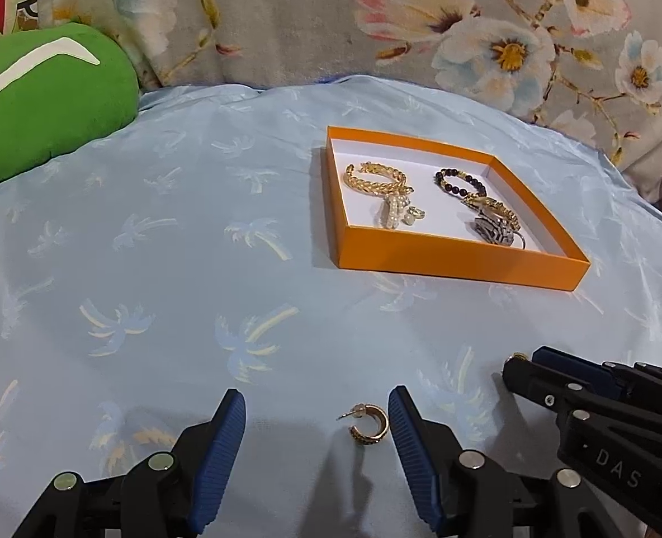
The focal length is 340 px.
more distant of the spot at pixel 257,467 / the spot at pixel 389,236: The spot at pixel 389,236.
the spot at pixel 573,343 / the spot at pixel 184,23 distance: 624 mm.
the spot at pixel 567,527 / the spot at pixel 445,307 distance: 164 mm.
